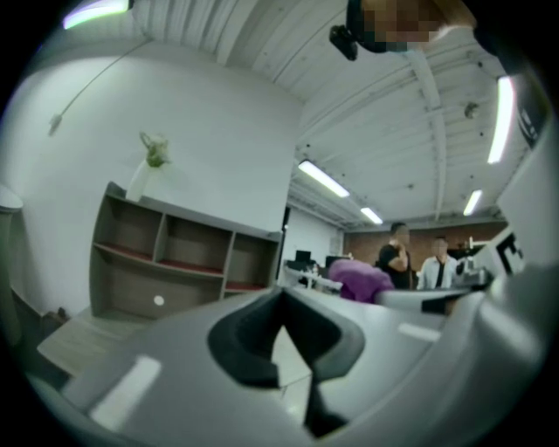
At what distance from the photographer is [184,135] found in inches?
22.56

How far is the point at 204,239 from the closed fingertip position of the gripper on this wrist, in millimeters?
640

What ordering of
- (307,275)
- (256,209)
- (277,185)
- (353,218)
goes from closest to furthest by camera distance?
(256,209) < (277,185) < (307,275) < (353,218)

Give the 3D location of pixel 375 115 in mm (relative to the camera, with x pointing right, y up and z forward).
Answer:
(1126, 1287, 1095)

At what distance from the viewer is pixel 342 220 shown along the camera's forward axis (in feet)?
15.265

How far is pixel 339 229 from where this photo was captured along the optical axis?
17.697 feet

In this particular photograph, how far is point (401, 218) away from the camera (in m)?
3.545

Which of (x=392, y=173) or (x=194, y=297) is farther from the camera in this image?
(x=392, y=173)

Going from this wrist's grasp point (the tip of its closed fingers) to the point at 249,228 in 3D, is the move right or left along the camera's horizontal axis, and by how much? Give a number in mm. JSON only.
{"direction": "left", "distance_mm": 187}

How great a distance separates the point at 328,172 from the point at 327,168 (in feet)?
0.360

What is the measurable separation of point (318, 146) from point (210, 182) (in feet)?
5.993

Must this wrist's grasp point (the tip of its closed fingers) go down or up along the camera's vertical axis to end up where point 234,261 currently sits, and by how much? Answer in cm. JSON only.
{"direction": "down", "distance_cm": 15.8}

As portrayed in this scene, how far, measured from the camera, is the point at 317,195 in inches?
127.60

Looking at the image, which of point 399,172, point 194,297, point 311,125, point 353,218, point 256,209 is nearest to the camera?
point 194,297

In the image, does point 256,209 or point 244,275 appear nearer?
point 244,275

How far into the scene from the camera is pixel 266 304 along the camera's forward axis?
7.9 cm

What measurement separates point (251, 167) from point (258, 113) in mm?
513

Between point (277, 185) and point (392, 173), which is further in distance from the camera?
point (392, 173)

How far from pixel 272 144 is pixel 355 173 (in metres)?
2.035

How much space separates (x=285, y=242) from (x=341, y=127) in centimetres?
318.2

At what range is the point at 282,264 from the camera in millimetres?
3792

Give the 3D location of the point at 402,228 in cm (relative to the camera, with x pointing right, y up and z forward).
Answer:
(130.6, -5.3, 111.4)

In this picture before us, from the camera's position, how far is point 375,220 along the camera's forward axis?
3.361 metres

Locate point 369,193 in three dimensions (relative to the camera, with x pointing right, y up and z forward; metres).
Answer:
(2.132, 0.718, 2.750)

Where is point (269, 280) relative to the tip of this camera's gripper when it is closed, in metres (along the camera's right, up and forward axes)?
(-0.069, -0.264, 0.578)

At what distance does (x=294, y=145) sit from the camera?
1036 mm

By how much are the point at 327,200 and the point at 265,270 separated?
126.69 inches
